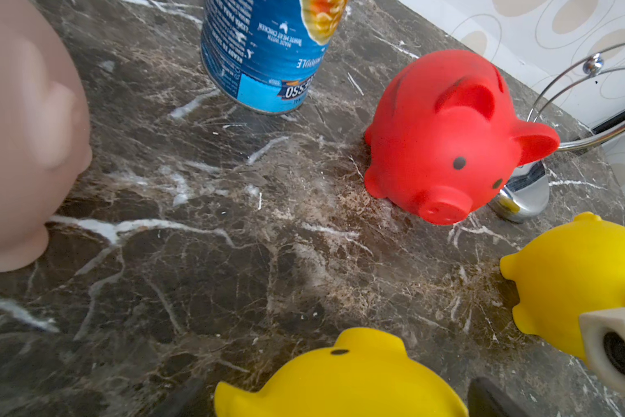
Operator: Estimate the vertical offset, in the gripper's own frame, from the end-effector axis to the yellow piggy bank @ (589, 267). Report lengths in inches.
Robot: Down: 1.1 inches
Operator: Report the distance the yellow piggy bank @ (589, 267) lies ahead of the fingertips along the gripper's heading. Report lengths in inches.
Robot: 4.7 inches
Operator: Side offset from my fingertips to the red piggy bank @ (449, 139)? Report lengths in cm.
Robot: Right: 6.9 centimetres
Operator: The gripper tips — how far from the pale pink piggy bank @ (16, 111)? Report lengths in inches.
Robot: 4.9 inches
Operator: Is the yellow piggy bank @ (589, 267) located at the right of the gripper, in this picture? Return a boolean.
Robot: True
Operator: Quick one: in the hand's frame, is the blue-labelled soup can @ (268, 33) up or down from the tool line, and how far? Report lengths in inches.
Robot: Up: 4.5 inches
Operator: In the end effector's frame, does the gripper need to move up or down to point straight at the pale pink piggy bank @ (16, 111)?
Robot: Up
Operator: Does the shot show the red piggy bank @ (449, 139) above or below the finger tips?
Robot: Above
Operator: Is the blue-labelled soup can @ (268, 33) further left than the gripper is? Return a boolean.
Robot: True
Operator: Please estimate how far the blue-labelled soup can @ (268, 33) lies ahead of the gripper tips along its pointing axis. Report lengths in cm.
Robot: 13.1 centimetres
